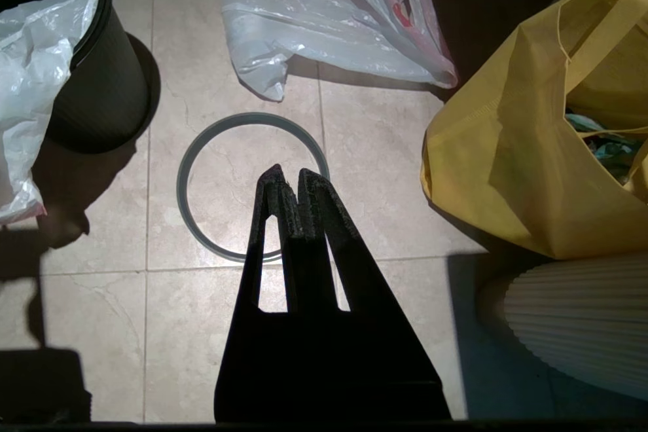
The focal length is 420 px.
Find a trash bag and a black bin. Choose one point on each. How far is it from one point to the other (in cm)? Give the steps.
Trash bag: pixel (336, 12), depth ≈ 69.5 cm
Black bin: pixel (100, 108), depth ≈ 59.0 cm
Difference across the image ≈ 39.7 cm
Depth difference = 69.5 − 59.0 = 10.5 cm
Total distance = √(difference across the image² + depth difference²) = √(39.7² + 10.5²) = 41.1 cm
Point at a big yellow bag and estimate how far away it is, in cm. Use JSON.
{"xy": [516, 177], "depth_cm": 52.7}
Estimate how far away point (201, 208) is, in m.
0.684
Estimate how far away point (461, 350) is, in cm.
61.9
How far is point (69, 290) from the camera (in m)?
0.664
